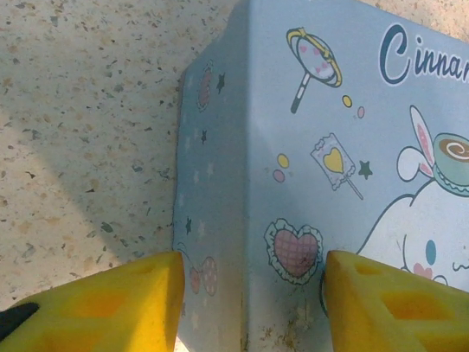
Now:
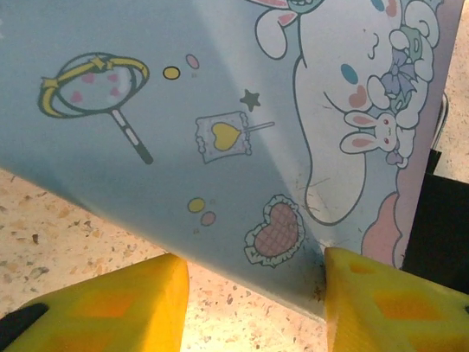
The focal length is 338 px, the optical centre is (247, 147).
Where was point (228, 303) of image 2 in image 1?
hidden
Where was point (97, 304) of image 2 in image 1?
on the gripper
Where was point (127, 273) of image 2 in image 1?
on the gripper
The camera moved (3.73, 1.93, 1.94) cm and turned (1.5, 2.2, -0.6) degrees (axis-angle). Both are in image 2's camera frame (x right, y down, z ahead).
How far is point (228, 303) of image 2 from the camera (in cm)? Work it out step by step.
In image 1: hidden, so can't triangulate
Depth ≈ 15.6 cm
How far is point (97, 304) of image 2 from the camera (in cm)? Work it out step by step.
In image 1: it moves with the camera, so can't triangulate
Depth ≈ 6.7 cm
